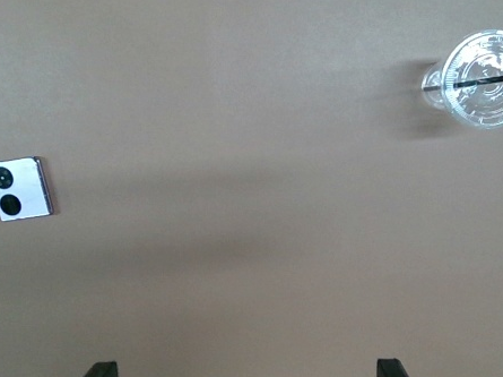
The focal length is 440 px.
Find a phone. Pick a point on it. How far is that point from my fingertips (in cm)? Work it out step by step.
Where the fingertips would meet: at (248, 367), depth ≈ 16.4 cm
Phone: at (17, 180), depth ≈ 61.9 cm
Forward = object depth - fingertip depth = 61.9 - 16.4 = 45.5 cm
Right of the fingertips ≈ -35.9 cm
Down from the fingertips ≈ -9.9 cm
Straight-line distance = sqrt(forward^2 + right^2 + down^2) = sqrt(45.5^2 + (-35.9)^2 + (-9.9)^2) = 58.8 cm
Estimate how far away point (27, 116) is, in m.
0.61
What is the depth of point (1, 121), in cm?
61.5
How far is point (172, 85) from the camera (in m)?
0.59
